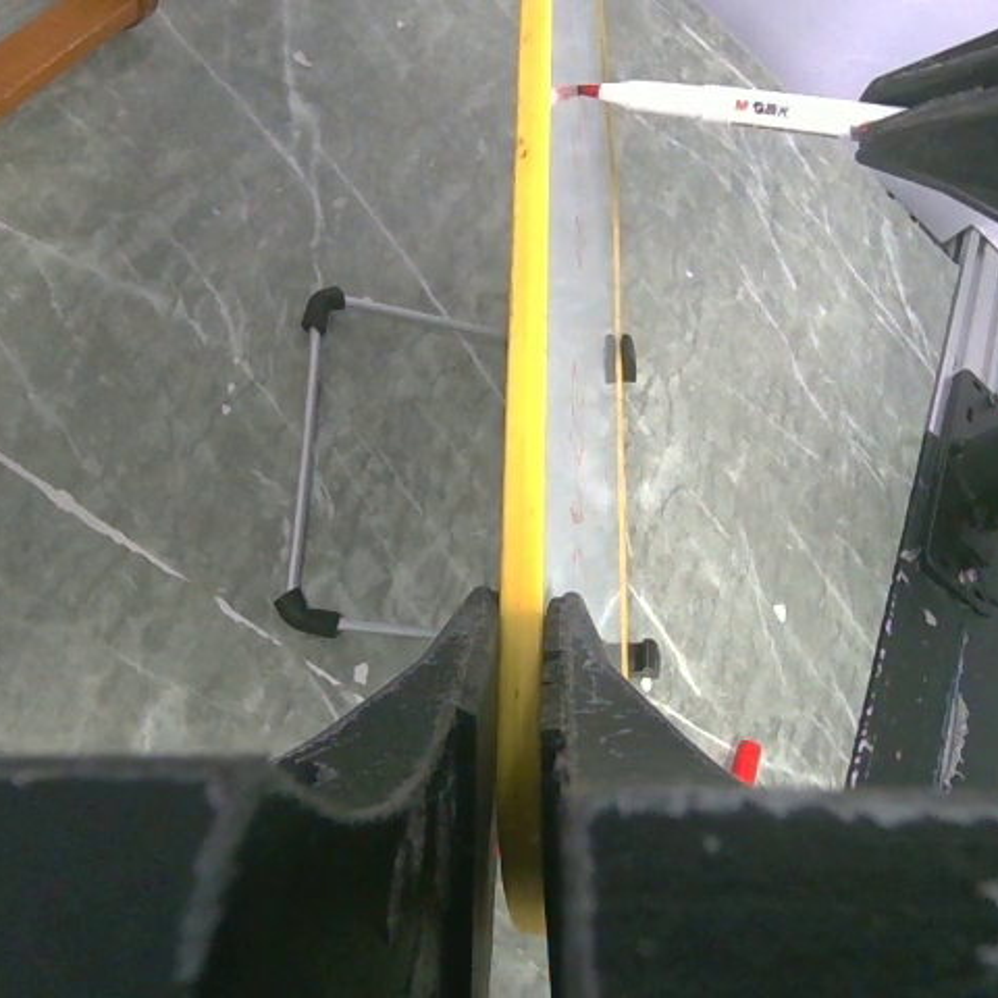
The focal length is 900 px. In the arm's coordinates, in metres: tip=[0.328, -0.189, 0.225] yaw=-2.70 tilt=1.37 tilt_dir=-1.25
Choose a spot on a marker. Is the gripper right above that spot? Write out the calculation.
Marker: at (793, 113)
Going straight down, the gripper lands at: (237, 779)
Offset right in the picture ~ 0.075 m
Offset up in the picture ~ 0.156 m
Picture right, in the arm's axes = (cos(yaw), sin(yaw)) = (cos(-2.70), sin(-2.70)) = (-0.904, -0.427)
Picture up, in the arm's axes = (-sin(yaw), cos(yaw)) = (0.427, -0.904)
Move = offset right * picture right + offset up * picture up = 0.075 * (-0.904, -0.427) + 0.156 * (0.427, -0.904) = (-0.001, -0.173) m
New position = tip + move = (0.328, -0.189) + (-0.001, -0.173) = (0.327, -0.362) m
Length of the move = sqrt((-0.001)**2 + (-0.173)**2) = 0.173 m
Lined up (within 0.02 m)? 0.173 >= 0.02, so no
